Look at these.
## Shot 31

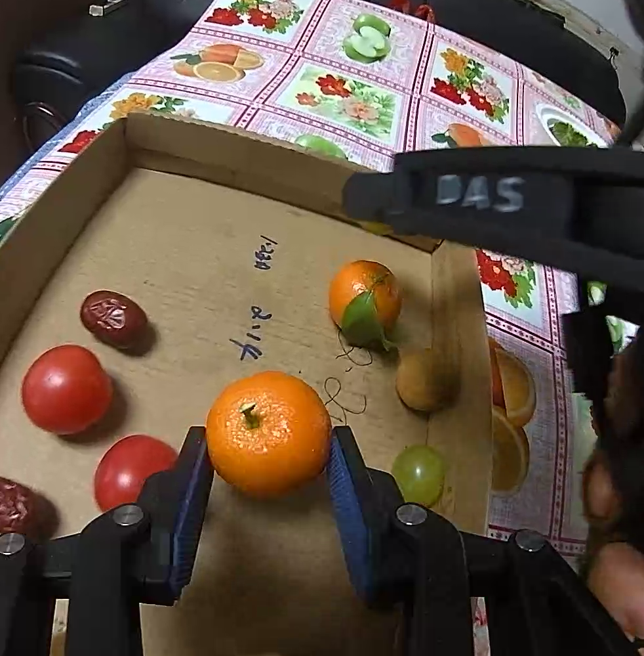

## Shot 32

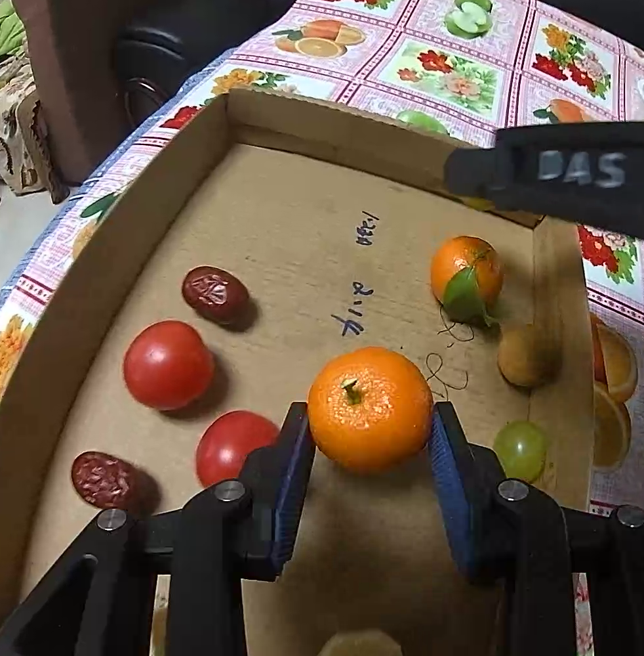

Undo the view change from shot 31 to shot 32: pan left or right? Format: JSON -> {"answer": "right"}
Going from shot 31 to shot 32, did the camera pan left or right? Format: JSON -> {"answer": "left"}
